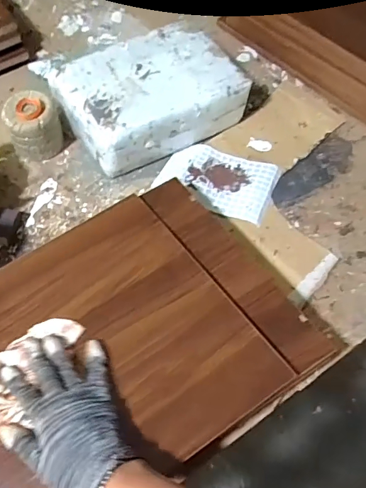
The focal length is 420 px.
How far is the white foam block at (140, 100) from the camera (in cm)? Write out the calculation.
Endpoints: (69, 124), (229, 58)
Actual size ≈ 30.0 cm
Size in the image = √((229 - 69)² + (124 - 58)²) = 173 px
Depth = focal length · actual size / size in the image = 420 · 30.0 / 173 = 72.8 cm
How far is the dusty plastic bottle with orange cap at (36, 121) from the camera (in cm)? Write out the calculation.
Endpoints: (32, 90), (32, 161)
Actual size ≈ 12.1 cm
Size in the image = 161 - 90 = 71 px
Depth = focal length · actual size / size in the image = 420 · 12.1 / 71 = 71.6 cm
